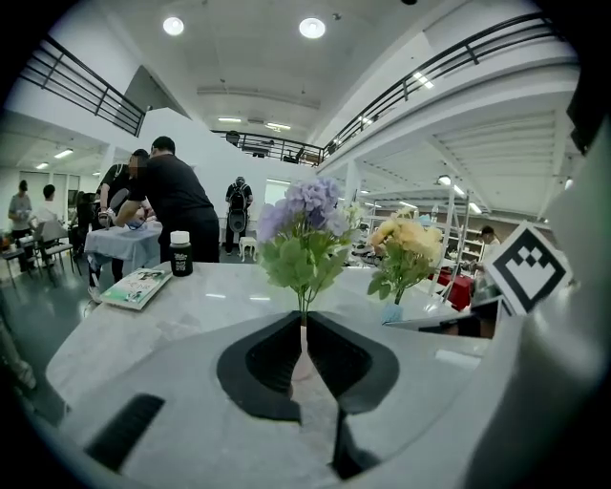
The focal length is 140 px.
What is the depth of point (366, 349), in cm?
5.4
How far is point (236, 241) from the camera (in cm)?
286.7
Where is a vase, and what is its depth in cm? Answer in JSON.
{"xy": [304, 367], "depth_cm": 20.6}
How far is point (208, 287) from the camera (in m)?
0.411
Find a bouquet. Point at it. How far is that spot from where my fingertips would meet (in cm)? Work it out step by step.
Where the fingertips would meet: at (315, 306), depth ≈ 11.0 cm
Bouquet: at (302, 233), depth ≈ 15.6 cm
Forward = object depth − fingertip depth = 15.6 − 11.0 = 4.6 cm
Right of the fingertips ≈ -1.2 cm
Down from the fingertips ≈ -6.1 cm
Distance = √(forward² + right² + down²) = √(4.6² + (-1.2)² + (-6.1)²) = 7.7 cm
